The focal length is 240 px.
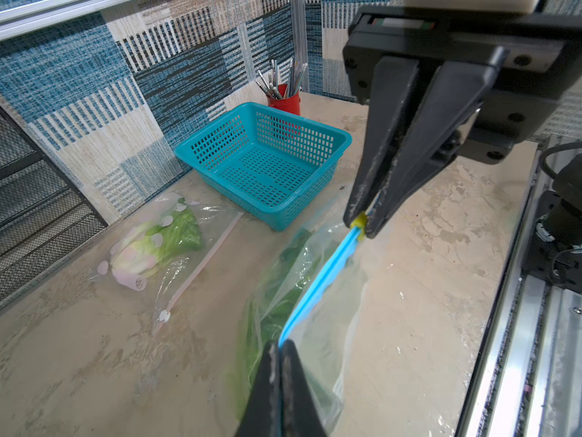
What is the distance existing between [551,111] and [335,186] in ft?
1.479

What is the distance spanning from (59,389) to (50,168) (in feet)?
1.195

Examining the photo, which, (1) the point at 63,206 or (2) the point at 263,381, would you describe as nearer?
(2) the point at 263,381

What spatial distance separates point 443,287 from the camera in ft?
1.328

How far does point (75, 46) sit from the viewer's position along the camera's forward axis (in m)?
0.423

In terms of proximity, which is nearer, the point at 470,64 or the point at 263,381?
the point at 263,381

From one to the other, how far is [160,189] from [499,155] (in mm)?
708

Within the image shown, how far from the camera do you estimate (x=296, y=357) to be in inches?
3.31

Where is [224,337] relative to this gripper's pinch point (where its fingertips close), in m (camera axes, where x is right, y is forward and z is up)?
(-0.103, 0.292, -0.128)

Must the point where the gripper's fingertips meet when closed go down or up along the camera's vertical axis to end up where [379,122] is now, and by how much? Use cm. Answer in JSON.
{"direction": "up", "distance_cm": 9.6}

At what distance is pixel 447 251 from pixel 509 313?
0.110 metres

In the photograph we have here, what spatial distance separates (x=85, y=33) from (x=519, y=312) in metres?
0.843

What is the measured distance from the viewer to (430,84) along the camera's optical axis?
0.388 feet

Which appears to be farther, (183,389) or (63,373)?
(63,373)

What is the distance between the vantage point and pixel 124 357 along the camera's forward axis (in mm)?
383

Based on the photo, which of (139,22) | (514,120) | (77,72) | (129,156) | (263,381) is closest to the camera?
(263,381)

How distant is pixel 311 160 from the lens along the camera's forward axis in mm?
609

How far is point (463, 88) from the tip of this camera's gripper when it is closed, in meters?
0.131

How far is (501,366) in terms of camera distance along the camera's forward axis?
33.9 centimetres

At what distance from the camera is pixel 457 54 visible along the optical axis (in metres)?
0.113

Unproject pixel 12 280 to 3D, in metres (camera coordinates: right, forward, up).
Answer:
(-0.559, 0.467, -0.117)

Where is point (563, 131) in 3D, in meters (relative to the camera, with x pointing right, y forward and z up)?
(0.603, 0.566, 0.182)

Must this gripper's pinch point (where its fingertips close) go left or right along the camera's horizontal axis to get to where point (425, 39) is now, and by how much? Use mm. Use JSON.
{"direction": "right", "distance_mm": 70}

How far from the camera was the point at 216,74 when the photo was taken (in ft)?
2.153

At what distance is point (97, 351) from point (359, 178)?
1.618 ft

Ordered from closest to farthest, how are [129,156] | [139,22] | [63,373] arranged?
[63,373] < [139,22] < [129,156]

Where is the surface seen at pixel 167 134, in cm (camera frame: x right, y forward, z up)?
(-32.5, 61.8, 20.6)
